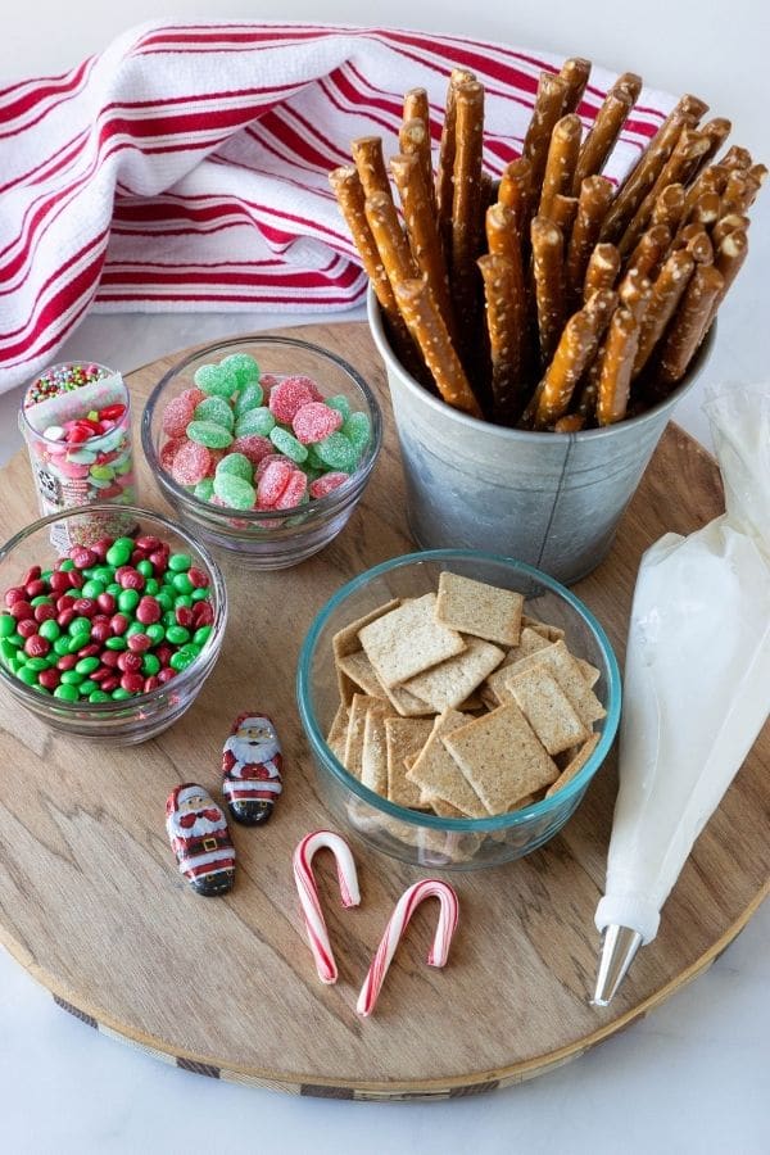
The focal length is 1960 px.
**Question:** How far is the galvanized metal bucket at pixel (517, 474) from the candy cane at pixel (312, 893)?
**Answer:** 19.7 centimeters.

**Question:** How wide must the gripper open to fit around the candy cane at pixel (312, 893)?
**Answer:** 2.5 centimeters.

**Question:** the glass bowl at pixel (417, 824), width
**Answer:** 13.4 centimeters.

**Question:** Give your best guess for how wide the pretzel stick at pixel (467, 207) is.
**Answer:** 1.2 centimeters.

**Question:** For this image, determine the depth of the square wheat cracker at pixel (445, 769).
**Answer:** 79.2 centimeters.

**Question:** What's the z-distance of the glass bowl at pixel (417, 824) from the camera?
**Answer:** 77.3 centimeters.

